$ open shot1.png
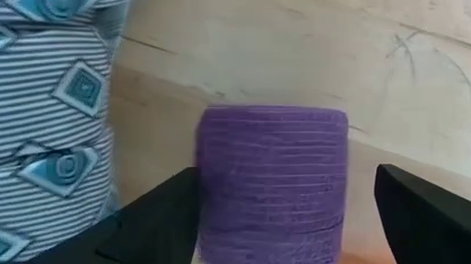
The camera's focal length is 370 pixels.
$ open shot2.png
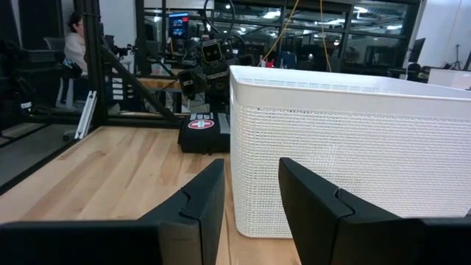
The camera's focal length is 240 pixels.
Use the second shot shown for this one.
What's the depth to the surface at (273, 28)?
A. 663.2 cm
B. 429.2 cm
B.
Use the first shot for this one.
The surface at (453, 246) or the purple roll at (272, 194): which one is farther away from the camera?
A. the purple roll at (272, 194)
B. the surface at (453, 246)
A.
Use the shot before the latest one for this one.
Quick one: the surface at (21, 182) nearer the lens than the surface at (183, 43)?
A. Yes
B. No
A.
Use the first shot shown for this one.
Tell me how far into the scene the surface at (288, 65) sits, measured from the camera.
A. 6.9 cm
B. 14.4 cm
B.
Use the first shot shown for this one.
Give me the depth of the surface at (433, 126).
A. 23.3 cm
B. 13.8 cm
B.
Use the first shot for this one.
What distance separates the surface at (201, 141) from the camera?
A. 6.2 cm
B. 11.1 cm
B.
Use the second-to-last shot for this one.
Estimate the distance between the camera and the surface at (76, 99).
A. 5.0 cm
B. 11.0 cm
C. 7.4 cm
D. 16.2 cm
B.
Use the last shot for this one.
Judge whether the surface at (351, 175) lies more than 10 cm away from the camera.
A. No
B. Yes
B.
